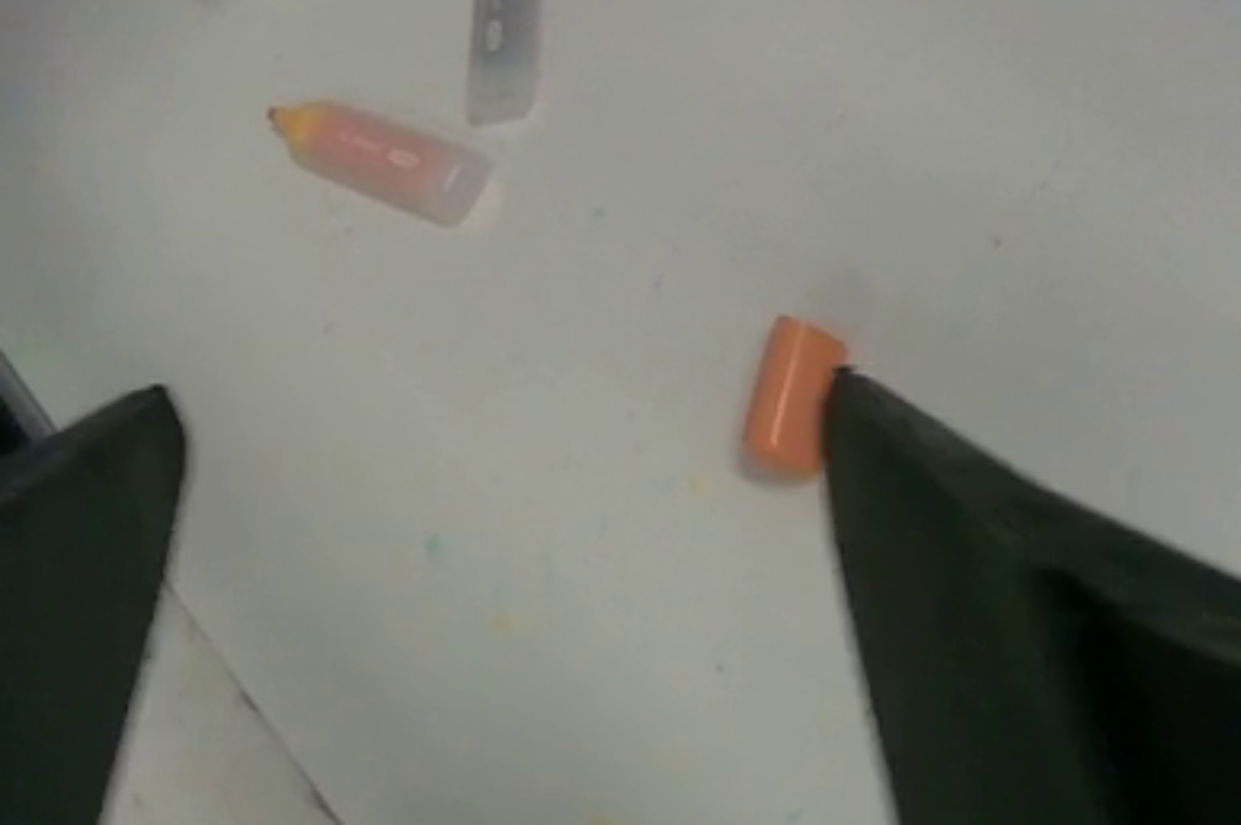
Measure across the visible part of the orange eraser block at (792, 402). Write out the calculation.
Actual size ≈ 4.2 cm
Opposite edges: (777, 470), (811, 324)
Size in the image = √((811 − 777)² + (470 − 324)²) = 150 px
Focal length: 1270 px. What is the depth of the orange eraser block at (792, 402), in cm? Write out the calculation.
Distance = focal length × actual size / size in the image = 1270 × 4.2 / 150 = 35.6 cm
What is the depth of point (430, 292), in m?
0.433
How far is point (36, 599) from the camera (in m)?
0.106
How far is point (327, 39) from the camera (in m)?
0.505
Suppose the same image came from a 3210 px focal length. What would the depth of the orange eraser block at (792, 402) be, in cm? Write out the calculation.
Distance = focal length × actual size / size in the image = 3210 × 4.2 / 150 = 89.9 cm
